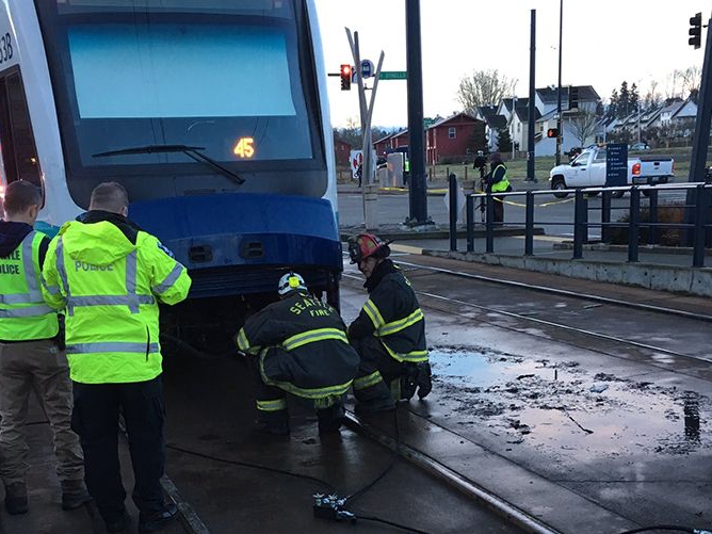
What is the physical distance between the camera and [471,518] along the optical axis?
4205 mm

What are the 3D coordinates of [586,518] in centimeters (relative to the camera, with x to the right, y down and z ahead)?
(120, 131, 411)

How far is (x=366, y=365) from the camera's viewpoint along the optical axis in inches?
238

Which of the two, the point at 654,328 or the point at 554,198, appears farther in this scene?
the point at 554,198

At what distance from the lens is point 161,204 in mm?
5758

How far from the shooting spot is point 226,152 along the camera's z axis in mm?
6257

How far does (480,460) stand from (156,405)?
6.80 ft

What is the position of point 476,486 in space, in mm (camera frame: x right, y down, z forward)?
(694, 1261, 4527)

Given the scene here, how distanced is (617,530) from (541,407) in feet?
6.70

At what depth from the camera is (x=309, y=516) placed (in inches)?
170

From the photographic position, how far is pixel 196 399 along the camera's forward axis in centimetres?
665

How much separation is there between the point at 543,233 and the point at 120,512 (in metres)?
14.9

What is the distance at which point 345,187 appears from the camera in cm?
5416

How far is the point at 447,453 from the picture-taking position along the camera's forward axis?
16.8 ft

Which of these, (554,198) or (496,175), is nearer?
(496,175)

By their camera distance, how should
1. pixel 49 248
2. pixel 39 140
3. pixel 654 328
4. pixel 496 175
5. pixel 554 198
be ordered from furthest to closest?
1. pixel 554 198
2. pixel 496 175
3. pixel 654 328
4. pixel 39 140
5. pixel 49 248

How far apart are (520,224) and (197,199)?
589 inches

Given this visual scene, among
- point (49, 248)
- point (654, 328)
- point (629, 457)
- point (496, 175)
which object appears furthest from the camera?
point (496, 175)

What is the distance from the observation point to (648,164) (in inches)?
1241

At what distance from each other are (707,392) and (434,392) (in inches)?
83.4

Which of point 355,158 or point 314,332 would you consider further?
point 355,158

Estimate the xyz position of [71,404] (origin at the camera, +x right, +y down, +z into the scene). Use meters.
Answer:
(-1.69, 0.82, 4.64)

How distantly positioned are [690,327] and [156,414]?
248 inches
